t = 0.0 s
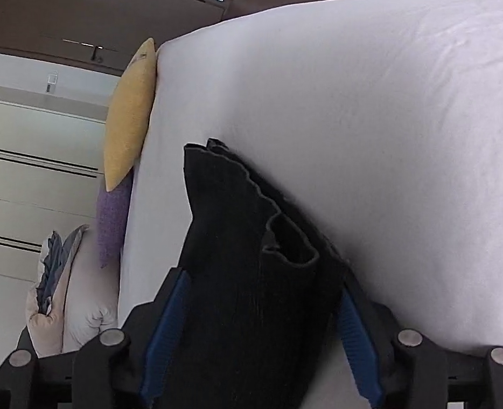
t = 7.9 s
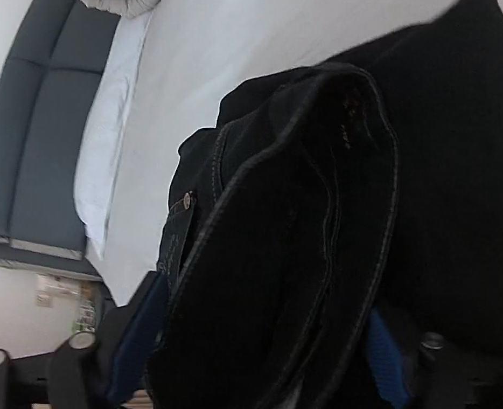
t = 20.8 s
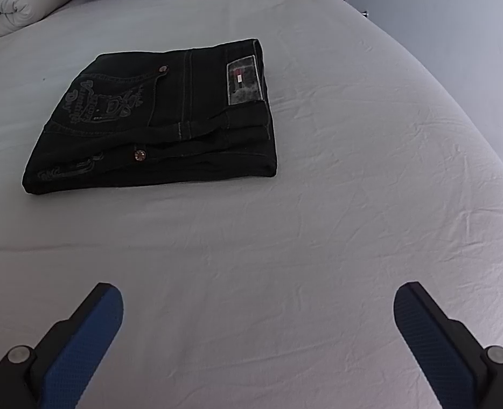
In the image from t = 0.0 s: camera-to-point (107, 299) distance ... 123.2 centimeters.
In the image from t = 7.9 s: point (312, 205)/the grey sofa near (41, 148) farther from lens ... The grey sofa near (41, 148).
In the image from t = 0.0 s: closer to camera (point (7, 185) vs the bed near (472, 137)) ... The bed near (472, 137).
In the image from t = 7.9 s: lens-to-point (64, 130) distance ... 145.8 centimeters.
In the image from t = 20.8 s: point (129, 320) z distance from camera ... 20.0 centimeters.
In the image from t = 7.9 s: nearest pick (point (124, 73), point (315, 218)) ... Point (315, 218).
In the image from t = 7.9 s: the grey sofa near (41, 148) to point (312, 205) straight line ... 171.6 centimeters.
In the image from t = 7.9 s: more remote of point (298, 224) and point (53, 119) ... Point (53, 119).
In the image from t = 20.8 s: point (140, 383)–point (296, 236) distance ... 15.4 centimeters.
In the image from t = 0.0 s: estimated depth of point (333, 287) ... 11.5 centimeters.
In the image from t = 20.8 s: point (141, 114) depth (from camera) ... 31.1 centimeters.
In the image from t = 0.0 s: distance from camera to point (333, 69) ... 16.1 centimeters.
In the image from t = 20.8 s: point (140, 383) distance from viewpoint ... 17.1 centimeters.
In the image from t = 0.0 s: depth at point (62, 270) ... 125.1 centimeters.
